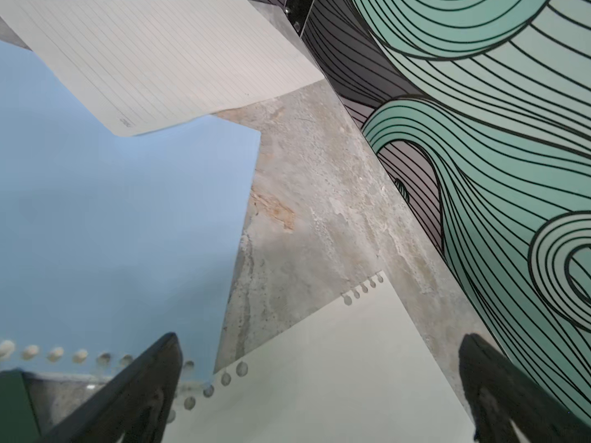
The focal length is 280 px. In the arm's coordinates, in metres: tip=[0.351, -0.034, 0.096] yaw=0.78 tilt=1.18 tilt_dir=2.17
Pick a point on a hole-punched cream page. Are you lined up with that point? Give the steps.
Hole-punched cream page: pixel (319, 403)
Where the gripper would land if lowered straight down: (250, 384)
Error right in the image ≈ 0.045 m
Error up in the image ≈ -0.006 m
Image right, in the arm's axes = (cos(yaw), sin(yaw)) = (cos(0.78), sin(0.78)) = (0.711, 0.703)
Image up, in the arm's axes = (-sin(yaw), cos(yaw)) = (-0.703, 0.711)
Move = error right × image right + error up × image up = 0.045 × (0.711, 0.703) + (-0.006) × (-0.703, 0.711) = (0.036, 0.027) m
Goal = tip + move = (0.351, -0.034) + (0.036, 0.027) = (0.387, -0.007) m
Length of the move = √(0.036² + 0.027²) = 0.045 m
Lined up (within 0.02 m)? 0.045 ≥ 0.02, so no
